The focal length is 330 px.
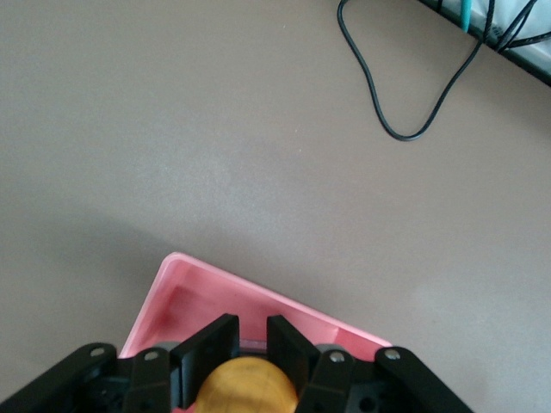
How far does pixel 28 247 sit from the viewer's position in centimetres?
23.2

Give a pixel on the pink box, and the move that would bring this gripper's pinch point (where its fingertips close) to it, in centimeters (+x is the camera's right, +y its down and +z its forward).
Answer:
[185, 297], offset (-5.6, 0.6, 7.9)

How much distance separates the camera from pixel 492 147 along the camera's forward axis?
0.969ft

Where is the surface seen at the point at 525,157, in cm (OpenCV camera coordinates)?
(22.6, -4.6, 30.0)

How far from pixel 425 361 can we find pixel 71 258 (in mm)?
287

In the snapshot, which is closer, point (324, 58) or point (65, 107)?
point (65, 107)

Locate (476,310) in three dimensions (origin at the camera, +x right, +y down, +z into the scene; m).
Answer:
(0.170, 0.088, 0.283)

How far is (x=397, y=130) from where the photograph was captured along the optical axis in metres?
0.28

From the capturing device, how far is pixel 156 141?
9.86 inches

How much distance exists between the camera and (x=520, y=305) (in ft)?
0.95

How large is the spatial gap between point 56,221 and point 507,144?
1.236 feet

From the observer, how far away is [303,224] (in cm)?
26.4

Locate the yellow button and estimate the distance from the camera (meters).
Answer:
(248,389), 0.114 meters

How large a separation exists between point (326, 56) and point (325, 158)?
0.09 m

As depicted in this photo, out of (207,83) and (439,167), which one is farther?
(439,167)

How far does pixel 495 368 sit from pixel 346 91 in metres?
0.27

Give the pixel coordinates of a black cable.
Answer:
(405, 138)

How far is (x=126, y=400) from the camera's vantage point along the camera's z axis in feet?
0.28

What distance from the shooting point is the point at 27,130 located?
23.6cm
